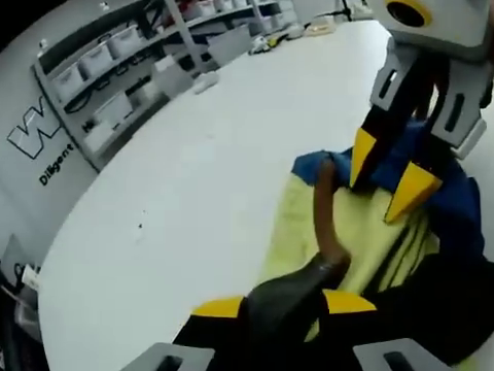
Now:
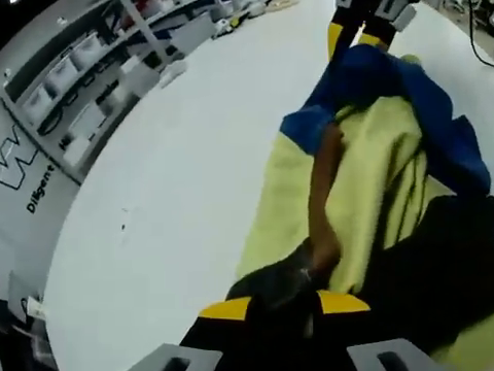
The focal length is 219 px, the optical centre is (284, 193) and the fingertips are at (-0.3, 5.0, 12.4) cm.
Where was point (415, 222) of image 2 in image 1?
[408, 272]
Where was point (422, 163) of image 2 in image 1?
[424, 221]
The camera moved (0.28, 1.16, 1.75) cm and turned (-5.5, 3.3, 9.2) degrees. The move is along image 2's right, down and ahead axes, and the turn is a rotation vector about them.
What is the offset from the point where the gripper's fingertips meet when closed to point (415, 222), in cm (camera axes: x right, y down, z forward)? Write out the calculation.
Match in image 1: (408, 272)
Lens distortion: too large to triangulate
Depth by eye: about 13.2 cm
Right of the camera: about 9.1 cm
Down from the camera: about 2.0 cm
From the fingertips = (right, down, depth) - fingertips = (9.1, 2.0, 13.2) - (-0.3, 5.0, 12.4) = (9.4, -3.0, 0.8) cm
Between the fingers? no
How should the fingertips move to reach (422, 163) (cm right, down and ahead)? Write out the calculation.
Match in image 1: (424, 221)
Lens distortion: too large to triangulate
Depth by eye: about 14.3 cm
Right of the camera: about 10.6 cm
Down from the camera: about -2.3 cm
From the fingertips = (right, down, depth) - fingertips = (10.6, -2.3, 14.3) - (-0.3, 5.0, 12.4) = (10.9, -7.3, 1.9) cm
Between the fingers? no
